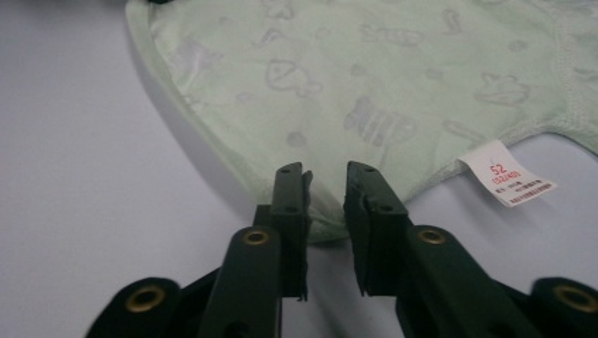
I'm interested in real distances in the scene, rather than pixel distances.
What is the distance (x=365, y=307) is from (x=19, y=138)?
15.4 cm

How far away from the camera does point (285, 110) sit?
13.2 cm

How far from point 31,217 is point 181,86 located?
0.08 m

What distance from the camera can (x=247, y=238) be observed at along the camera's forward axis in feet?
0.22

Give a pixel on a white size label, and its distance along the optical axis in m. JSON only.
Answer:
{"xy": [507, 175], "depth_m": 0.117}

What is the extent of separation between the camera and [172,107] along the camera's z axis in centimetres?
13.7

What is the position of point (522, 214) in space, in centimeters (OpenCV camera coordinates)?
(8.1, 1.7, 10.9)

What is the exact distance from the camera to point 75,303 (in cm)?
9.5

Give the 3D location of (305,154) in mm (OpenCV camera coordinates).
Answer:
(2, -5, 105)

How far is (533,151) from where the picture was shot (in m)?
0.12

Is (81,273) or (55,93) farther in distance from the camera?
(55,93)

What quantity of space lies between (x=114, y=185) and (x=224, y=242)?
0.167 feet

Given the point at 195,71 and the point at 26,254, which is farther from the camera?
the point at 195,71

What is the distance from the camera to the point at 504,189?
4.44 inches

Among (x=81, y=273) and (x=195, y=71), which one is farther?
(x=195, y=71)

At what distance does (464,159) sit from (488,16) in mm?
106

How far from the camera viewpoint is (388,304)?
8.9cm

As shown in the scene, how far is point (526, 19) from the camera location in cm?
17.0
